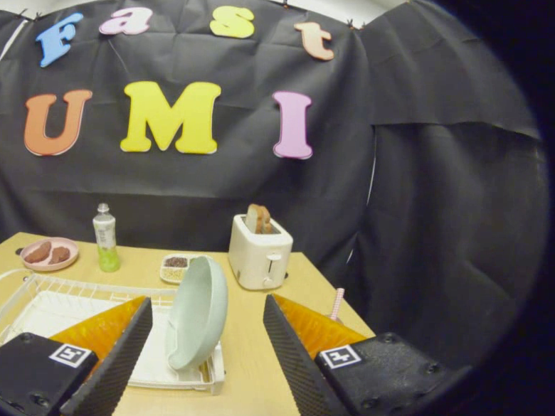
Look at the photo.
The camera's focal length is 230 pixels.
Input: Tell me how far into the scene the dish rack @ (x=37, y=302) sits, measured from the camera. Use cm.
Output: Estimated at 23.7 cm.
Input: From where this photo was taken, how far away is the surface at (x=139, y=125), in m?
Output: Looks like 0.619 m.
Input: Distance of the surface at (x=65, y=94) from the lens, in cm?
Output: 45.2 cm from the camera.
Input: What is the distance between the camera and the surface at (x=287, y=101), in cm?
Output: That's 78.1 cm.
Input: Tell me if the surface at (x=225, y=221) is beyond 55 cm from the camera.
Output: Yep.
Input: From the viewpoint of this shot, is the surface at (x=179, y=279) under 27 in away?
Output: Yep.
